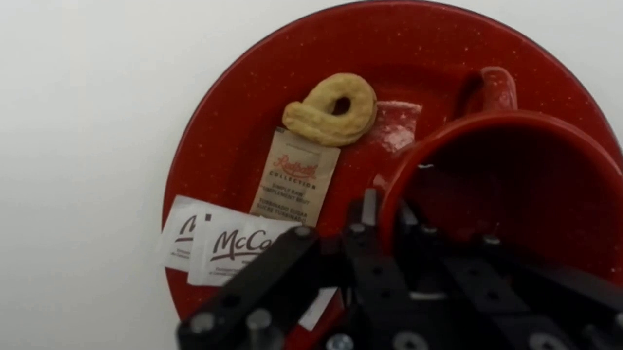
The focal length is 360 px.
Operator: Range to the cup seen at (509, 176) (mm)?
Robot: 191 millimetres
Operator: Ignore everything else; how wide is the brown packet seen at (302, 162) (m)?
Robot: 0.041 metres
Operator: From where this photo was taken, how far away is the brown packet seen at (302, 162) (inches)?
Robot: 8.8 inches
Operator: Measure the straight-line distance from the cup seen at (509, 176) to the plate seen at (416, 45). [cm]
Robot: 9.0 centimetres
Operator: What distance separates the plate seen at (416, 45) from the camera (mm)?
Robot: 208 millimetres
